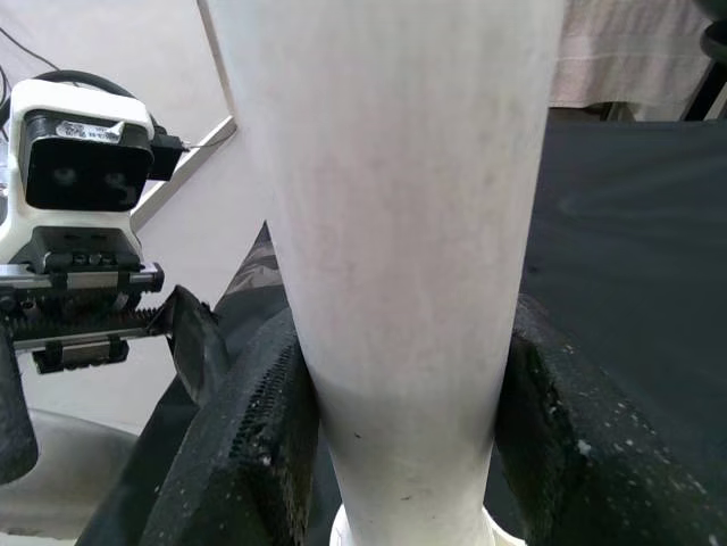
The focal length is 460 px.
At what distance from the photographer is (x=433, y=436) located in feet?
0.234

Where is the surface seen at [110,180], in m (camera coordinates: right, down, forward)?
(-0.110, -0.038, 0.199)

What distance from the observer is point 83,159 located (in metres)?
0.185

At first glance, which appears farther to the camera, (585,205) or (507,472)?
(585,205)

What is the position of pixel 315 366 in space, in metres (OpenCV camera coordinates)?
(-0.007, 0.015, 0.070)

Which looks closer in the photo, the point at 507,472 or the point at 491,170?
the point at 491,170

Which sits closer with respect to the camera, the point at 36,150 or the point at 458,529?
the point at 458,529

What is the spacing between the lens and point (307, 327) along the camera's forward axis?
0.217ft

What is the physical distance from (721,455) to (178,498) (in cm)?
21.1

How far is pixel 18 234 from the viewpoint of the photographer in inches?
7.64

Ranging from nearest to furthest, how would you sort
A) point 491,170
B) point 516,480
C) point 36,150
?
1. point 491,170
2. point 516,480
3. point 36,150

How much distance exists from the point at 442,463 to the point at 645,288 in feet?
0.739

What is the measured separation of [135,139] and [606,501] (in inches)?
7.98

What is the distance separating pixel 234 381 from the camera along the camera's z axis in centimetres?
7.1

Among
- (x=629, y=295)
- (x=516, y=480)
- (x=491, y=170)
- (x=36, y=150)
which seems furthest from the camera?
(x=629, y=295)

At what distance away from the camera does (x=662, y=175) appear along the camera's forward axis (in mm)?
322

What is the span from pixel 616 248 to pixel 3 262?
1.030ft

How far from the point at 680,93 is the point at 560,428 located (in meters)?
1.101

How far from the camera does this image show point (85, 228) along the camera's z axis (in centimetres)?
20.6

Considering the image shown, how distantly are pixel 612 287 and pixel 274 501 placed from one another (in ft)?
0.798

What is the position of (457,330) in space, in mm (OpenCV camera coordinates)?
(12, 8, 60)

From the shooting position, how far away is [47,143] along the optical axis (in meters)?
0.174

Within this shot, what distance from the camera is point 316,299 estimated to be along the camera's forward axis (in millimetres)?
62
